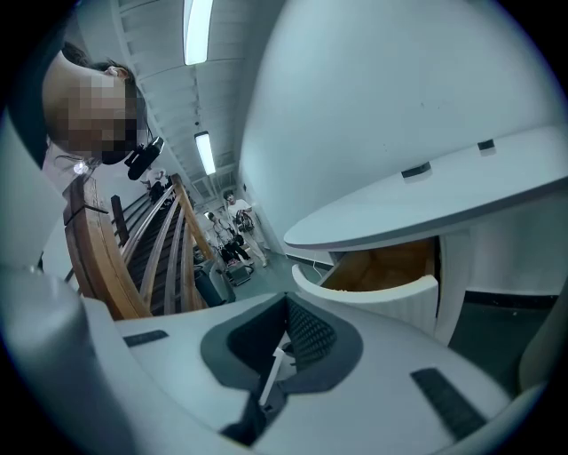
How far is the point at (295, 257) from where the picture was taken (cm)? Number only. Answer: 228.8
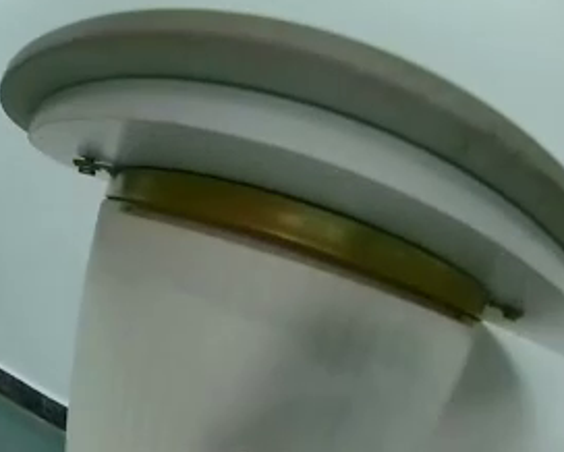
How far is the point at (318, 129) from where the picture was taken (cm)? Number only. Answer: 9.2
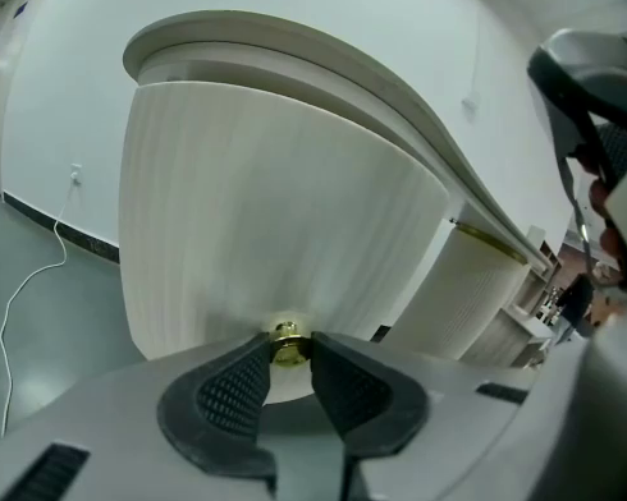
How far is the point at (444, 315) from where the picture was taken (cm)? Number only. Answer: 54.8
